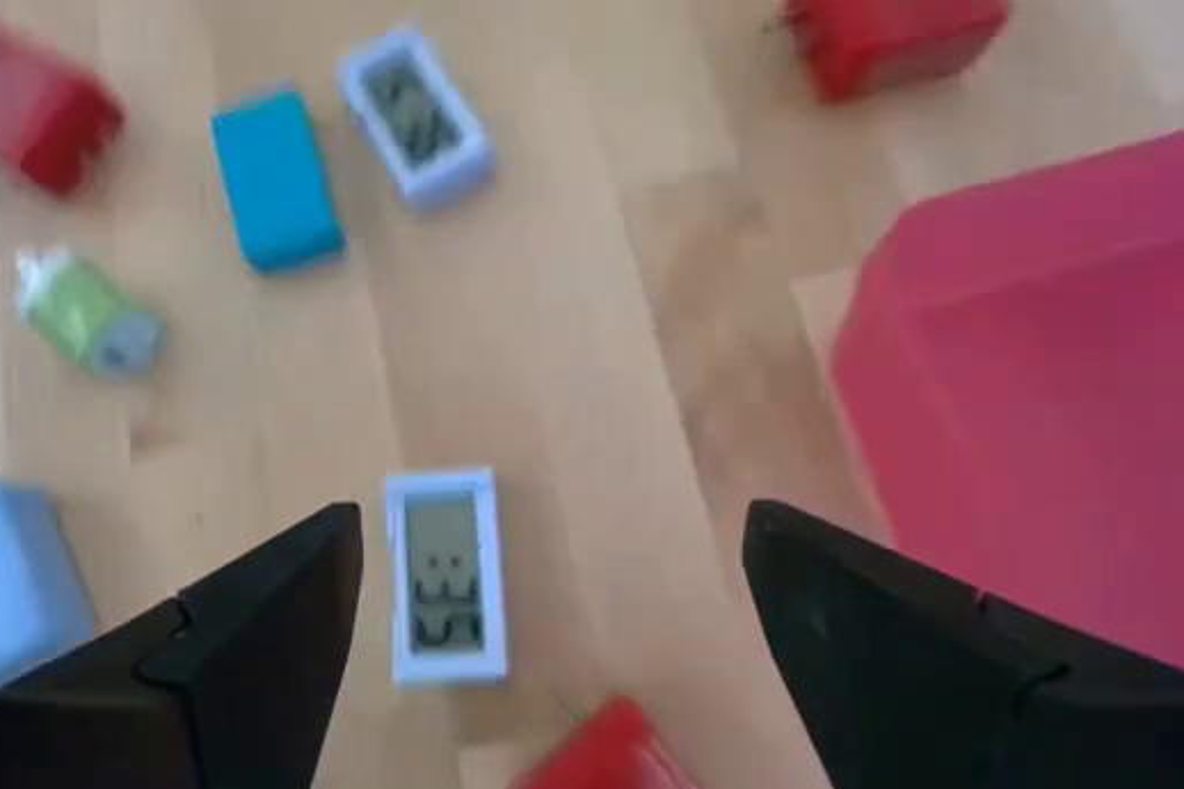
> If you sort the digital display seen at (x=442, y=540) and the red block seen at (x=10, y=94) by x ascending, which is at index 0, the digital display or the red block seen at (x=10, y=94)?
the red block
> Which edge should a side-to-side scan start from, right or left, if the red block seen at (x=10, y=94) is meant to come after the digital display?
right
